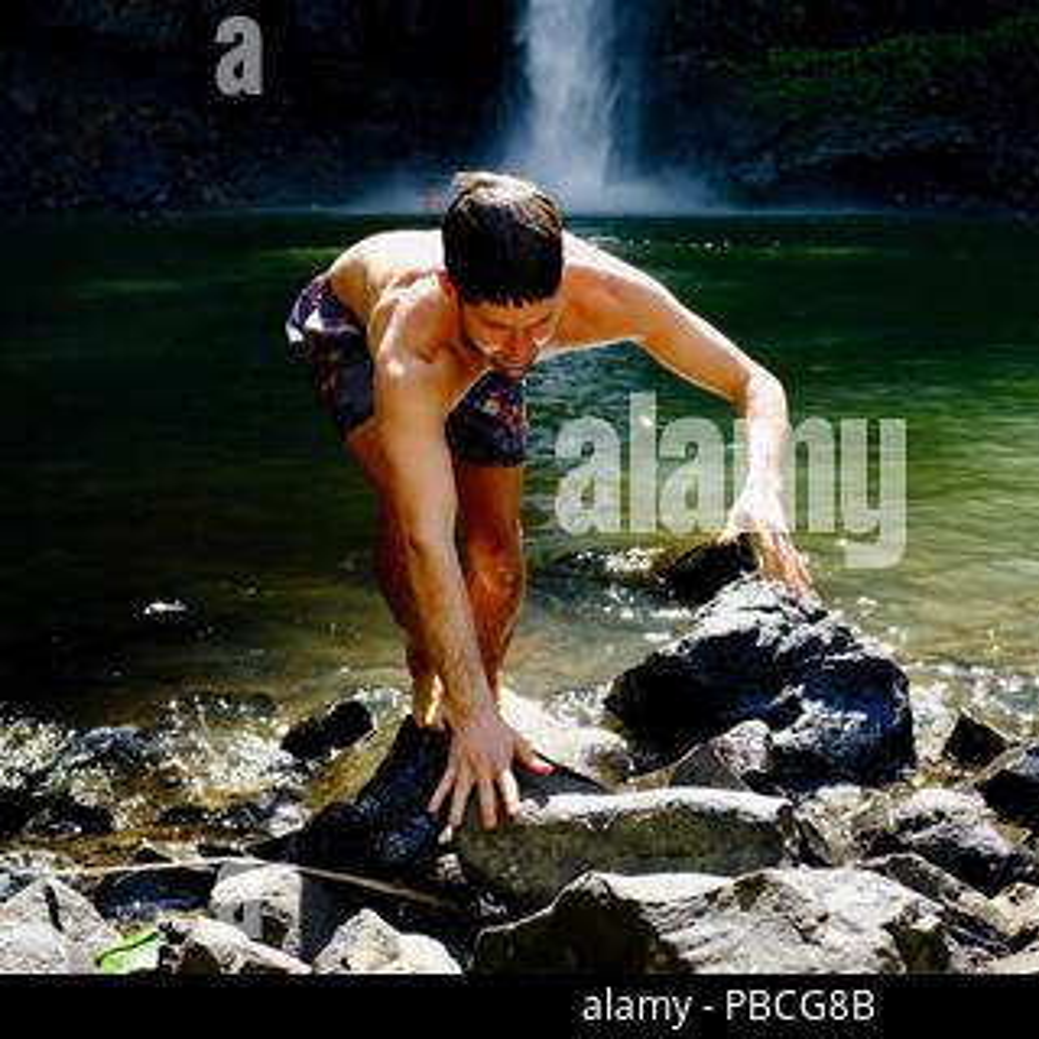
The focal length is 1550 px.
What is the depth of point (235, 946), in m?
3.688
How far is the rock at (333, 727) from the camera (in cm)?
636.3
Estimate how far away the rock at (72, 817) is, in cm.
569.5
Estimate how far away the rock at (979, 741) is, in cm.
645.7
